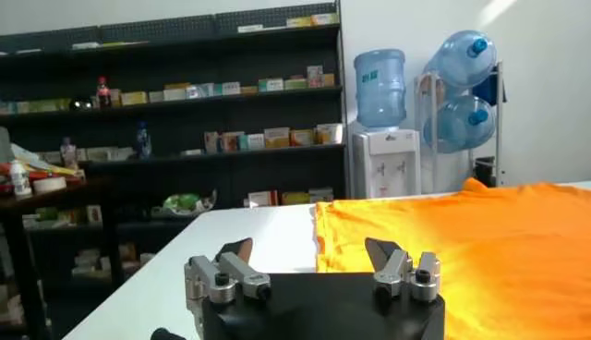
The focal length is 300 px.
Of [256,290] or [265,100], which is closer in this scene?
[256,290]

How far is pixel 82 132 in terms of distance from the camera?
1.955m

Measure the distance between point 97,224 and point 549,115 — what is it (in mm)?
2940

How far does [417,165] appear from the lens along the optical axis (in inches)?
63.12

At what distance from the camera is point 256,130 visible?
1.928m

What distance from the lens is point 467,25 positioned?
5.987 ft

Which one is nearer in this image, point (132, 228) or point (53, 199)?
point (53, 199)

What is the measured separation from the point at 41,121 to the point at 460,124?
8.130 feet

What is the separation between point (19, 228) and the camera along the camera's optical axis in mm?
1156

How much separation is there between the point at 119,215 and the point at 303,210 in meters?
1.695

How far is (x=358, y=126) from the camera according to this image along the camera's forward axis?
178.6 centimetres

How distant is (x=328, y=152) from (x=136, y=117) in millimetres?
1249

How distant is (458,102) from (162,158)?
1677 millimetres

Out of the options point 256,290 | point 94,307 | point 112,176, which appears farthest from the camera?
point 112,176

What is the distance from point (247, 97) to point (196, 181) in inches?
26.18

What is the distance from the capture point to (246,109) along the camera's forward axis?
1904mm

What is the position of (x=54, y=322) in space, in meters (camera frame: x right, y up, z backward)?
(-1.325, -0.816, -1.636)

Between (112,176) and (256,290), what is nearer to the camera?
(256,290)

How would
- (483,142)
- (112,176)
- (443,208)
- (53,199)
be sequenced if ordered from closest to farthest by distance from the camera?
(443,208) < (53,199) < (483,142) < (112,176)

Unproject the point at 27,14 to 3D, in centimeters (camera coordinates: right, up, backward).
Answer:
(-165.5, 96.6, -184.1)

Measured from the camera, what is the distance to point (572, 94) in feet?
6.223

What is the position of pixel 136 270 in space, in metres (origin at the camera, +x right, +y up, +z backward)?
(-1.035, -0.621, -1.923)

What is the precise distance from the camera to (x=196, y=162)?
6.393ft
